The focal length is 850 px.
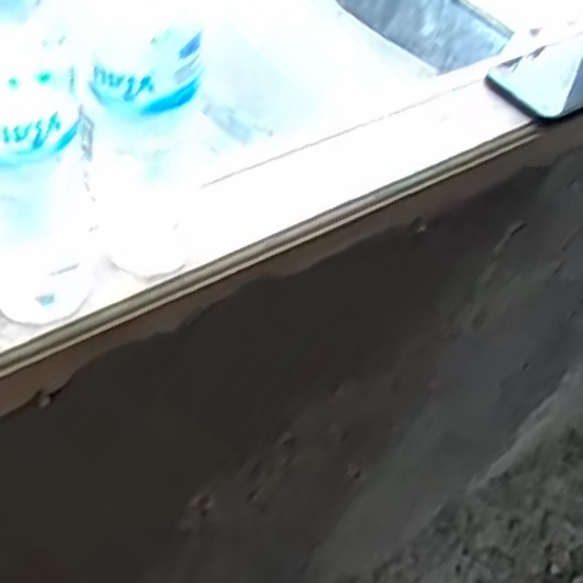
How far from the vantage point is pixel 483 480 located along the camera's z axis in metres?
1.537

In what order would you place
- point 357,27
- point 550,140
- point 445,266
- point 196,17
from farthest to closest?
point 196,17
point 357,27
point 445,266
point 550,140

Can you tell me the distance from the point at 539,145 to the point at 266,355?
352 millimetres

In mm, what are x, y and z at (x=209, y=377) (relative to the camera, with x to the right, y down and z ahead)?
(-89, 93, 925)

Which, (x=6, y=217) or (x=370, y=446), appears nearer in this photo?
(x=6, y=217)

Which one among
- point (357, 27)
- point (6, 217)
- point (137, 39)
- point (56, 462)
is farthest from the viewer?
point (137, 39)

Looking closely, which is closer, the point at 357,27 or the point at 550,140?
the point at 550,140

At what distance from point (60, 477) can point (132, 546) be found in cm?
11.1

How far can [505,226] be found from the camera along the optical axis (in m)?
0.804

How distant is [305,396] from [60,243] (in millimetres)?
445

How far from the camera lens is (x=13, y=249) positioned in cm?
52.1

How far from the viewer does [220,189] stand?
63.6 cm

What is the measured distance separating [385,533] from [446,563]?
116 mm

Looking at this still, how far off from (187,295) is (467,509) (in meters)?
1.093

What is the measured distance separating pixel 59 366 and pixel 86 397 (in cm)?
41.4

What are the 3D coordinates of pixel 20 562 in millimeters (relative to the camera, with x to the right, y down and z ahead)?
(-294, 293, 926)

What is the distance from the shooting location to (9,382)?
51.6 centimetres

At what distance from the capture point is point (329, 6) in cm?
135.8

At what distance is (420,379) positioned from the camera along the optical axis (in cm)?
100.7

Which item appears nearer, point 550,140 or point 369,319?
point 550,140

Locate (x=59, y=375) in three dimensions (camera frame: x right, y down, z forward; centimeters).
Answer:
(-14.7, 5.3, 53.7)

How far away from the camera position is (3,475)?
925 mm

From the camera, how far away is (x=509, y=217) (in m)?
0.797
